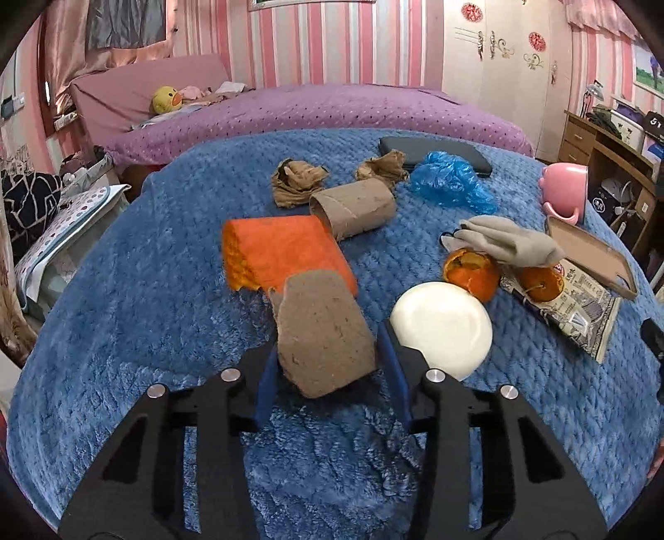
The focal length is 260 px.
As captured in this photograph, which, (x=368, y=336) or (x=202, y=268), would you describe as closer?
(x=368, y=336)

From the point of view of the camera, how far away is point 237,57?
2.03m

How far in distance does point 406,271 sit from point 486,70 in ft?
8.37

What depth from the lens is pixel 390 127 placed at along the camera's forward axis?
83.3 cm

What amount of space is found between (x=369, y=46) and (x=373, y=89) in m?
1.37

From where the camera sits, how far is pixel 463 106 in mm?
993

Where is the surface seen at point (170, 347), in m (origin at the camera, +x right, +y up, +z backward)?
(-0.097, -0.050, -0.126)

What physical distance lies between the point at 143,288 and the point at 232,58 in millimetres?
3153

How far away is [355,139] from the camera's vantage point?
1.131ft

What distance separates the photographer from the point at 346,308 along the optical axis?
11.5 centimetres

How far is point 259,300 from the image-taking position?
6.10 inches

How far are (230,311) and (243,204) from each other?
0.12 m

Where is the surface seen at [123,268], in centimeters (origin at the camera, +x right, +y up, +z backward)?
(-18.8, -0.4, -17.5)

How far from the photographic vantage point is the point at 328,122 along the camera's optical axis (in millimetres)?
832

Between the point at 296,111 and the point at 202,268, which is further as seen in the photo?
the point at 296,111

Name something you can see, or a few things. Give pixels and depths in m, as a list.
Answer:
- blue blanket [145, 332]: 0.132 m

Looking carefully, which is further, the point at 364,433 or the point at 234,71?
the point at 234,71

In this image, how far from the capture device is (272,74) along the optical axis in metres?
2.21
